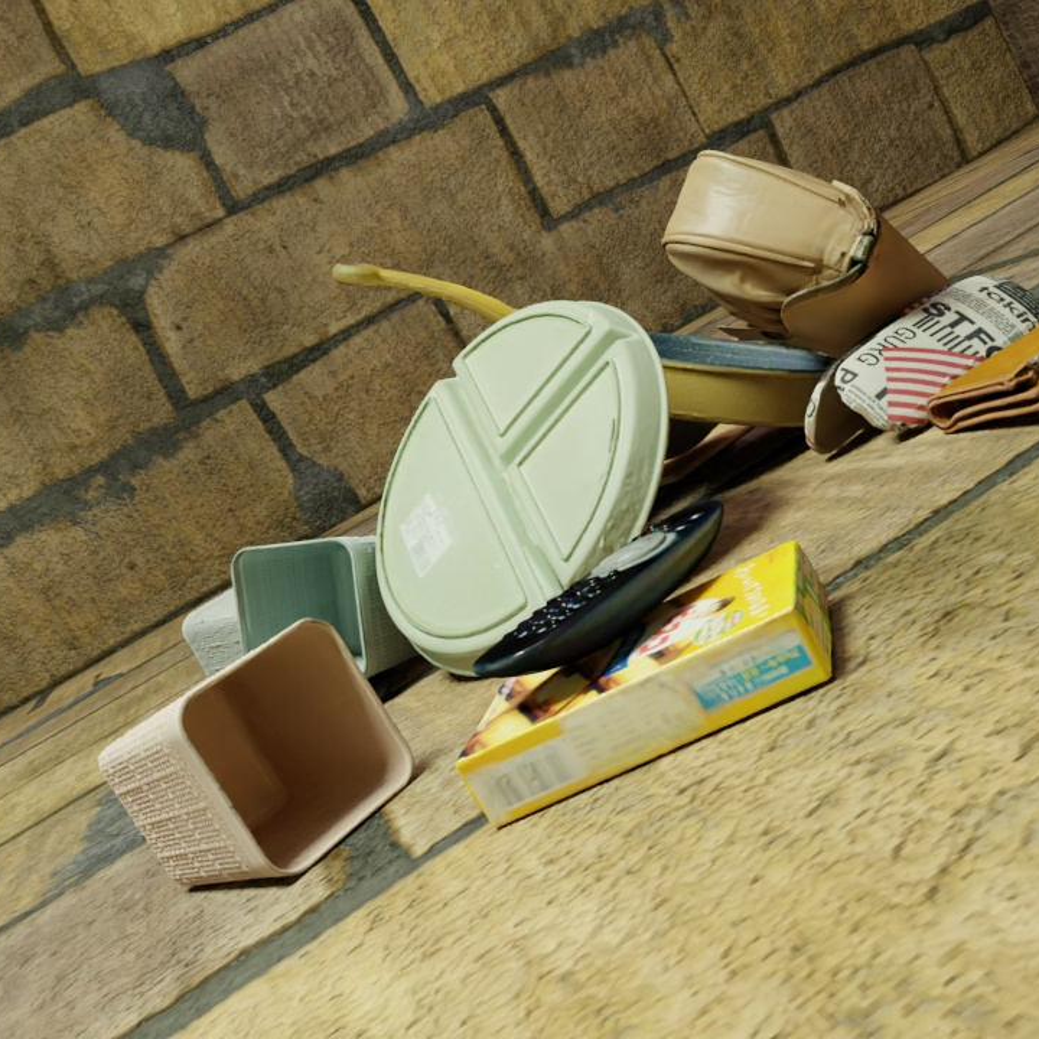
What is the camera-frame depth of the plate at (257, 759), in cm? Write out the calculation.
Edge pixels: (146, 839), (370, 688)
Physical size across the line of sight ≈ 17.0 cm
Size in the image = √((370 − 146)² + (839 − 688)²) = 270 px
Focal length ≈ 1320 px
Depth = focal length × physical size ÷ size in the image = 1320 × 17.0 ÷ 270 = 83.1 cm
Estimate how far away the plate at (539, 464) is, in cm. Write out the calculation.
Edge pixels: (379, 590), (658, 356)
Physical size across the line of sight ≈ 20.7 cm
Size in the image = √((658 − 379)² + (590 − 356)²) = 364 px
Depth = focal length × physical size ÷ size in the image = 1320 × 20.7 ÷ 364 = 75.1 cm
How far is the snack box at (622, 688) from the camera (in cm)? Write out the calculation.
Edge pixels: (461, 778), (828, 601)
Physical size across the line of sight ≈ 15.5 cm
Size in the image = √((828 − 461)² + (778 − 601)²) = 407 px
Depth = focal length × physical size ÷ size in the image = 1320 × 15.5 ÷ 407 = 50.3 cm
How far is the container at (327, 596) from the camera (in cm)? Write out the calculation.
Edge pixels: (242, 645), (412, 646)
Physical size across the line of sight ≈ 11.0 cm
Size in the image = √((412 − 242)² + (646 − 645)²) = 170 px
Depth = focal length × physical size ÷ size in the image = 1320 × 11.0 ÷ 170 = 85.4 cm
